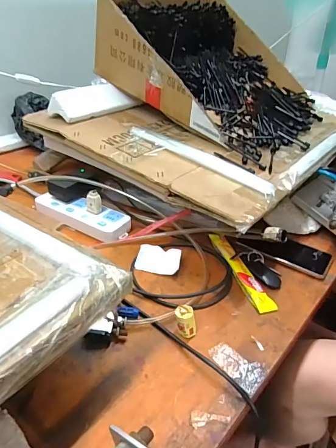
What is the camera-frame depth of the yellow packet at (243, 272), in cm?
60.8
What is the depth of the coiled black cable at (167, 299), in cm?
59.3
